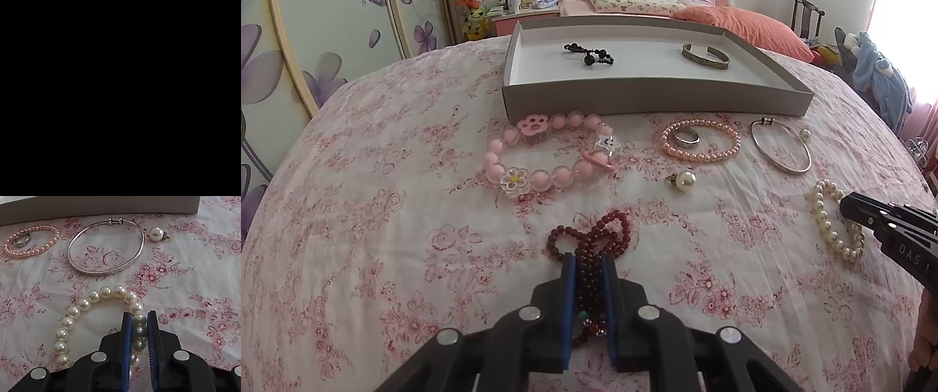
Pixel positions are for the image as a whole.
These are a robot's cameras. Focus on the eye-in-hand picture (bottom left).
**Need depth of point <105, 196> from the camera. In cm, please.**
17.6 cm, roughly.

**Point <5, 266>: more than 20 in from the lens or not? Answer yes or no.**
No

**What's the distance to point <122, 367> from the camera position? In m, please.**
That's 0.076 m.

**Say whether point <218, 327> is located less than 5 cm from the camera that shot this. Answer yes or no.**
No

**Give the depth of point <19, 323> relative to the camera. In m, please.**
Somewhere near 0.140 m.

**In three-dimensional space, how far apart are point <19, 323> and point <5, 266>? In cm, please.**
That's roughly 7.4 cm.

